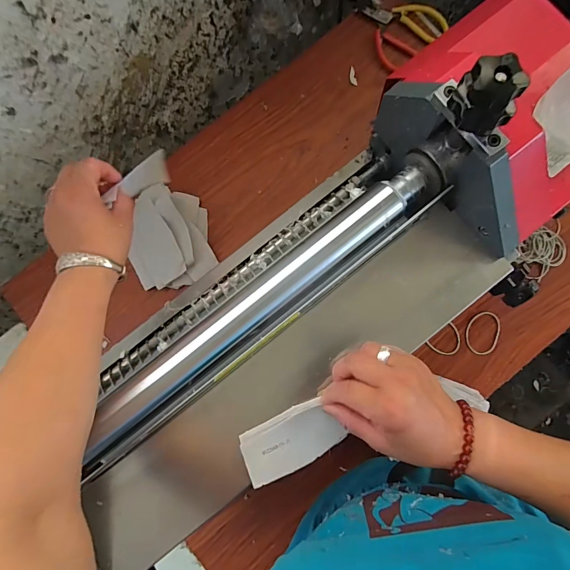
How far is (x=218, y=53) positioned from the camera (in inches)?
25.82

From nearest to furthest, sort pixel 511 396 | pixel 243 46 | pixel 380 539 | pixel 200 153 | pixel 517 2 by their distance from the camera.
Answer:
pixel 380 539 → pixel 517 2 → pixel 200 153 → pixel 243 46 → pixel 511 396

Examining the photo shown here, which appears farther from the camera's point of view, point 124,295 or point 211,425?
point 124,295

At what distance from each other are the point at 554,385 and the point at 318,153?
1126mm

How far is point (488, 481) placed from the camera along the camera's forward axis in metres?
0.274

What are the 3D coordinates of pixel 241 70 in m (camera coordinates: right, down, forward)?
(-0.081, -0.415, 0.731)

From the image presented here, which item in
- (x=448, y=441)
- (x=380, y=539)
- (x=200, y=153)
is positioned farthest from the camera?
(x=200, y=153)

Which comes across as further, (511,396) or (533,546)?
(511,396)

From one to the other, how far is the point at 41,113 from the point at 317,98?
1.317 ft

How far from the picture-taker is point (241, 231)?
58.5 cm

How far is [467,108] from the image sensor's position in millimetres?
261

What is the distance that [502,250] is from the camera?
0.341 metres

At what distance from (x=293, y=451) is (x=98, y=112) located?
0.573m

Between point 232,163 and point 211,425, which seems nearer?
point 211,425

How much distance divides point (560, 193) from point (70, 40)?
1.972ft

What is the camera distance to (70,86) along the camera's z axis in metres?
0.527

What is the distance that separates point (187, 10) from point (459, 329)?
24.42 inches

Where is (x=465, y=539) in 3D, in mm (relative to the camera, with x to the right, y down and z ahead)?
(113, 159, 212)

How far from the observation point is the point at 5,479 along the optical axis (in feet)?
0.752

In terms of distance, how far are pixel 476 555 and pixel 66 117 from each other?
68.6 centimetres

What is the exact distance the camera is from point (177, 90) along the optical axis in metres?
0.661

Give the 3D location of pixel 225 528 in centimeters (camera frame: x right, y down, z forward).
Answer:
(-8.6, 36.1, 52.2)

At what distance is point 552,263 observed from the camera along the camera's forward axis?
526mm
